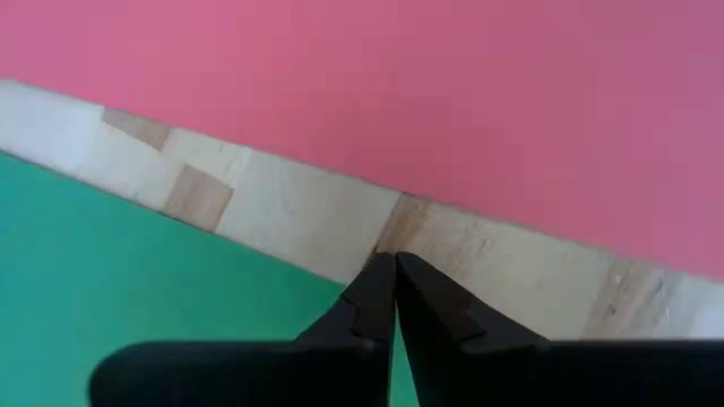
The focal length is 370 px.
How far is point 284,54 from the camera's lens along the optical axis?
0.345 ft

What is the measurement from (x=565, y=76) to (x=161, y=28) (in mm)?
117

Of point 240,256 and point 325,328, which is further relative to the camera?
point 240,256

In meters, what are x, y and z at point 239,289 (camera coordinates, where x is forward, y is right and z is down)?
(0.108, -0.037, 0.025)

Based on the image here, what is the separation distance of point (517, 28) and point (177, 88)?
0.325 ft

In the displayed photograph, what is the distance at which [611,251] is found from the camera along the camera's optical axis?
10.9 centimetres

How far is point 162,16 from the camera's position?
0.343 ft

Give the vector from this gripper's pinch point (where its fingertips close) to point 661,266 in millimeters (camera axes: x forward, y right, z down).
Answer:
(0, 80, -1)

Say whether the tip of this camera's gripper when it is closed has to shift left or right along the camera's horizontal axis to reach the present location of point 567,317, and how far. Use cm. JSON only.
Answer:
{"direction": "right", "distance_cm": 5.2}

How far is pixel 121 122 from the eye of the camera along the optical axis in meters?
0.105

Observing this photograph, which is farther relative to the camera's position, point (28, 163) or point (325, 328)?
point (28, 163)

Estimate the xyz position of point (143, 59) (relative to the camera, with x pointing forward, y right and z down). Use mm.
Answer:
(105, -64, -43)

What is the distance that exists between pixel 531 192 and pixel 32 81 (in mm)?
148

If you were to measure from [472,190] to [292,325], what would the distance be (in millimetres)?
67

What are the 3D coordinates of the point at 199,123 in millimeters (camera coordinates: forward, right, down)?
(106, -48, -24)

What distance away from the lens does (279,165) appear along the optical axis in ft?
0.352

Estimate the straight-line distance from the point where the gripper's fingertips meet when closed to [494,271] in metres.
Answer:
0.029

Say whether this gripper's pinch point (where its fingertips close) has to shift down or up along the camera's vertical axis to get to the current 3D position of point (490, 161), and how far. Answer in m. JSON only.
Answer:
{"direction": "up", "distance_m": 0.032}

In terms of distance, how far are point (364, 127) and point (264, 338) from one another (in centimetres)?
7.0

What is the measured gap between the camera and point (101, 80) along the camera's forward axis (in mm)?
104

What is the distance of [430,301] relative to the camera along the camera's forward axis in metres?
0.073

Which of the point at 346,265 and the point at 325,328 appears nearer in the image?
the point at 325,328

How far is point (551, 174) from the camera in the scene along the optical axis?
4.22 inches

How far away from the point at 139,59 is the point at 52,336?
0.283ft

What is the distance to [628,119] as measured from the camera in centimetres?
10.5
